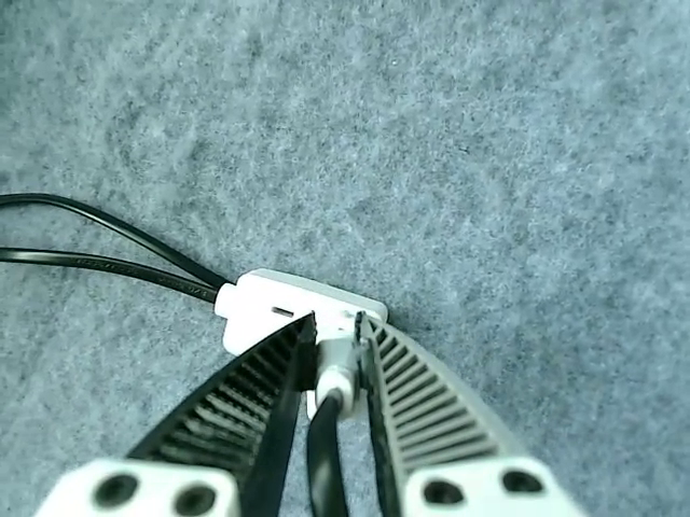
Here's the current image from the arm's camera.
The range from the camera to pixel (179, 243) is 19 centimetres.
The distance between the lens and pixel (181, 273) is 19 centimetres.
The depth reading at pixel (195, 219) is 19 centimetres.
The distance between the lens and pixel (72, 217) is 20 centimetres.
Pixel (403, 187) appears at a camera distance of 17 centimetres.
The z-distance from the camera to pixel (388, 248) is 17 centimetres.
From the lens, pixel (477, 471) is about 8 centimetres away.
